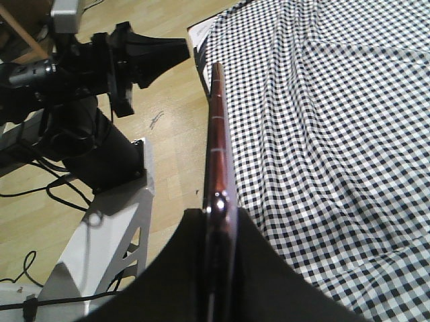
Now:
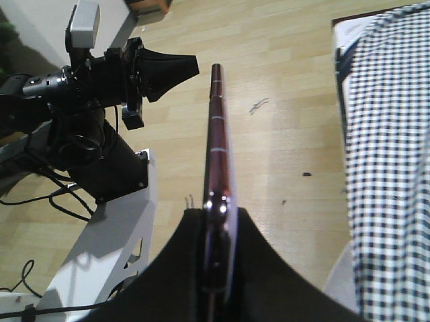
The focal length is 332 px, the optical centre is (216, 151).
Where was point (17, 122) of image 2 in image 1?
moved
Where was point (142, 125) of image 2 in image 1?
moved
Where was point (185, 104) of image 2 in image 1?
hidden
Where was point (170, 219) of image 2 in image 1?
hidden
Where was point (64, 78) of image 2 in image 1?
moved
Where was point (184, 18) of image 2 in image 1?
hidden
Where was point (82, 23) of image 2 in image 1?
moved
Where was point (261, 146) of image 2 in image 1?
[167, 152]
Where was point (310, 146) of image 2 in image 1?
hidden
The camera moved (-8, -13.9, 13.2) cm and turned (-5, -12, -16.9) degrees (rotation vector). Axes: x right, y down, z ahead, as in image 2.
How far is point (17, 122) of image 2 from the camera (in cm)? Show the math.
Same point in image 1: it moved, so can't triangulate
Depth: about 40.1 cm
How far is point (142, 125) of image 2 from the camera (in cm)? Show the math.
Same point in image 1: it moved, so can't triangulate
Depth: about 39.0 cm
